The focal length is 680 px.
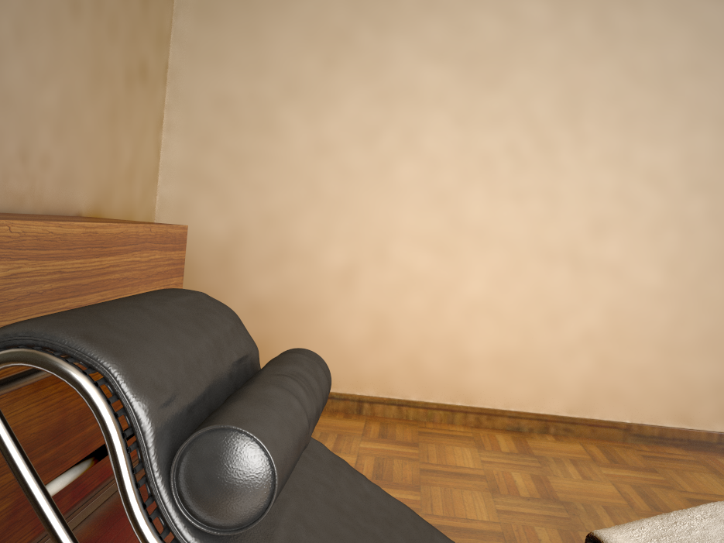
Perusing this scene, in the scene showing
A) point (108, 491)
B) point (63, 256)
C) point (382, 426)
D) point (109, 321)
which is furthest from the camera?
point (382, 426)

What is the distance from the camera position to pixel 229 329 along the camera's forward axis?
48.9 inches

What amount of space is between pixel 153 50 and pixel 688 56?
8.72ft

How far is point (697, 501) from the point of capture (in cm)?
273

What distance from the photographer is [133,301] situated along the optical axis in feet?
3.62

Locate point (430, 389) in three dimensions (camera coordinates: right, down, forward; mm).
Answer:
(349, 593, 3521)

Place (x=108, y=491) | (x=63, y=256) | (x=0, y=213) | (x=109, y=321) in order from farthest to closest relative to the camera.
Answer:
(x=108, y=491)
(x=0, y=213)
(x=63, y=256)
(x=109, y=321)

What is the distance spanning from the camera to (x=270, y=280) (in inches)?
140

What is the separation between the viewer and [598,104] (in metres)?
3.38

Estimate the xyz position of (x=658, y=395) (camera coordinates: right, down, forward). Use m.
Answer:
(1.47, 0.61, 3.45)

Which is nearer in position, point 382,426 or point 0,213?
point 0,213

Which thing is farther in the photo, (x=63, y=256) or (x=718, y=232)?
(x=718, y=232)

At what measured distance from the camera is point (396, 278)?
3.50 m

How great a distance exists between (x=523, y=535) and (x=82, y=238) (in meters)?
1.65

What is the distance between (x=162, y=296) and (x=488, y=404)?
2.58 m

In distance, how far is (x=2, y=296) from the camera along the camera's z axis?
153cm

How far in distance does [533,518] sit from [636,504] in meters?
0.49

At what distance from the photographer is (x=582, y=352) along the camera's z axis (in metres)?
3.46

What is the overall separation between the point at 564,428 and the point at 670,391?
56 cm

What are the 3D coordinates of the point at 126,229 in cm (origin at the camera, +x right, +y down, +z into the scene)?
(-74, -13, 216)

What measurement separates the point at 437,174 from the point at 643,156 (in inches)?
40.4

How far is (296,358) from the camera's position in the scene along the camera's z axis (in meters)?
1.24

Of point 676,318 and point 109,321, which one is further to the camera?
point 676,318
